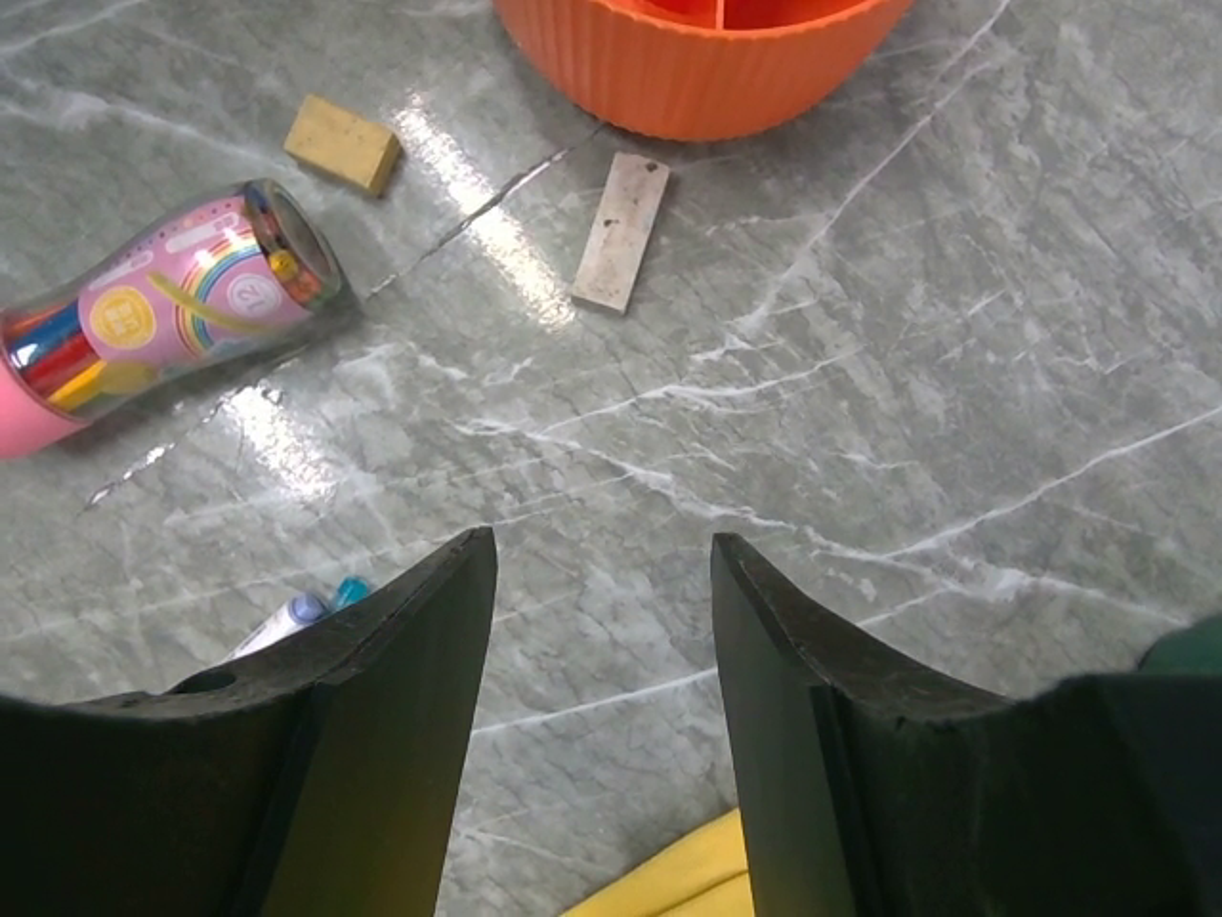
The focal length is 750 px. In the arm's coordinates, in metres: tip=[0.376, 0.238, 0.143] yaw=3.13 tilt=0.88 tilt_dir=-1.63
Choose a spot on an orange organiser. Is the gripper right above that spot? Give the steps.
Orange organiser: pixel (663, 67)
Where the gripper would land: (594, 504)
Offset right in the picture ≈ 0.017 m
Offset up in the picture ≈ 0.122 m
Picture right, in the arm's axes = (cos(yaw), sin(yaw)) = (cos(3.13), sin(3.13)) = (-1.000, 0.012)
Picture up, in the arm's axes = (-sin(yaw), cos(yaw)) = (-0.012, -1.000)
Move = offset right · picture right + offset up · picture up = 0.017 · (-1.000, 0.012) + 0.122 · (-0.012, -1.000) = (-0.018, -0.122) m
Goal = tip + move = (0.376, 0.238) + (-0.018, -0.122) = (0.358, 0.116) m
Length of the move = √((-0.018)² + (-0.122)²) = 0.123 m
Lined up (within 0.02 m)? 0.123 ≥ 0.02, so no
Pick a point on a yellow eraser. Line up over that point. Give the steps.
Yellow eraser: pixel (354, 148)
Where the gripper would land: (594, 504)
Offset right in the picture ≈ -0.083 m
Offset up in the picture ≈ 0.124 m
Picture right, in the arm's axes = (cos(yaw), sin(yaw)) = (cos(3.13), sin(3.13)) = (-1.000, 0.012)
Picture up, in the arm's axes = (-sin(yaw), cos(yaw)) = (-0.012, -1.000)
Move = offset right · picture right + offset up · picture up = -0.083 · (-1.000, 0.012) + 0.124 · (-0.012, -1.000) = (0.082, -0.125) m
Goal = tip + move = (0.376, 0.238) + (0.082, -0.125) = (0.458, 0.113) m
Length of the move = √(0.082² + (-0.125)²) = 0.149 m
Already lined up (within 0.02 m)? 0.149 ≥ 0.02, so no
